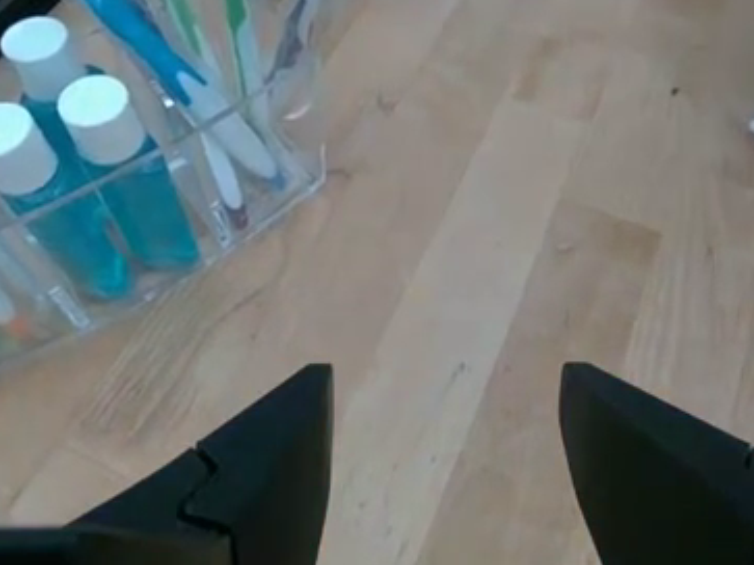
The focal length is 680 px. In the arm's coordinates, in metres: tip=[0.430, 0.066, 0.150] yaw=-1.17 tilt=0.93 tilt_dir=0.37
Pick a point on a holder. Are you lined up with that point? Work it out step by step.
Holder: pixel (67, 158)
Spot straight below the gripper: (393, 560)
Offset right in the picture ~ -0.114 m
Offset up in the picture ~ 0.111 m
Picture right, in the arm's axes = (cos(yaw), sin(yaw)) = (cos(-1.17), sin(-1.17)) = (0.390, -0.921)
Picture up, in the arm's axes = (-sin(yaw), cos(yaw)) = (0.921, 0.390)
Move = offset right * picture right + offset up * picture up = -0.114 * (0.390, -0.921) + 0.111 * (0.921, 0.390) = (0.058, 0.148) m
Target = tip + move = (0.430, 0.066) + (0.058, 0.148) = (0.488, 0.214) m
Length of the move = sqrt(0.058**2 + 0.148**2) = 0.159 m
Lined up (within 0.02 m)? 0.159 >= 0.02, so no
